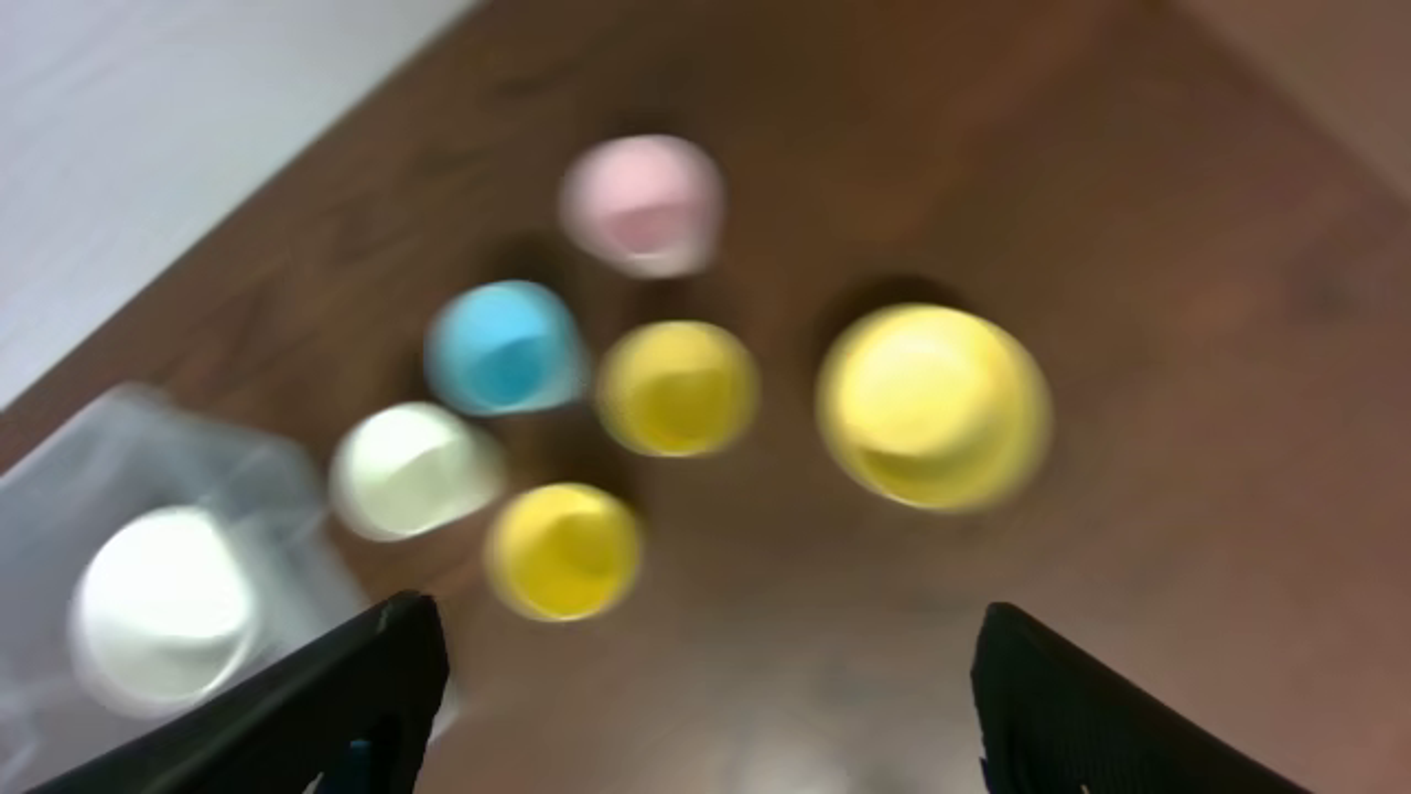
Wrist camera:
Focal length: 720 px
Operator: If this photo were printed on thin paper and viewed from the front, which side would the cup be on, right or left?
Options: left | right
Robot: left
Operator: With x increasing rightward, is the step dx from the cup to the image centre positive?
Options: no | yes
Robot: yes
